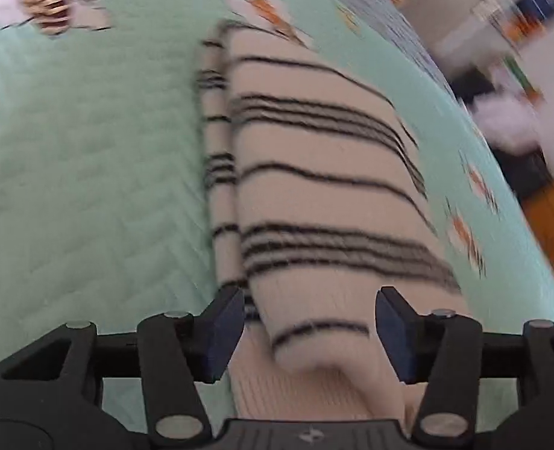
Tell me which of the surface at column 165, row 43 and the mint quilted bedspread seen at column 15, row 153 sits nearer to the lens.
The mint quilted bedspread seen at column 15, row 153.

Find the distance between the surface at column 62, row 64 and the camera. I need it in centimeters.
Approx. 22.1 centimeters.

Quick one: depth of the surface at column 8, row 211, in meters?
Approx. 0.160 meters.

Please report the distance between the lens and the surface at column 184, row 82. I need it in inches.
Approx. 11.8 inches.

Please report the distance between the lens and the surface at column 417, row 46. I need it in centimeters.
Approx. 128.7 centimeters.

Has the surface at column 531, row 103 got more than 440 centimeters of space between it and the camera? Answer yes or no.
No.

